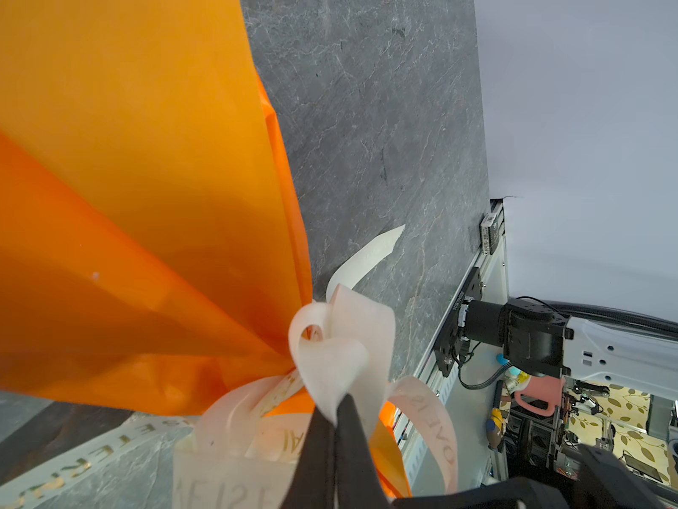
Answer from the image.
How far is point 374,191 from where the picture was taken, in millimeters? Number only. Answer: 285
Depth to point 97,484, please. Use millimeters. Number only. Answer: 133
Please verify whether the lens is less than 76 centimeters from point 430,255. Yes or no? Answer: Yes.
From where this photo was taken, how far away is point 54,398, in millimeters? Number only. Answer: 115
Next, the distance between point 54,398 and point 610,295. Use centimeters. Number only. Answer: 91.5
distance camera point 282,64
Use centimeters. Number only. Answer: 19.3
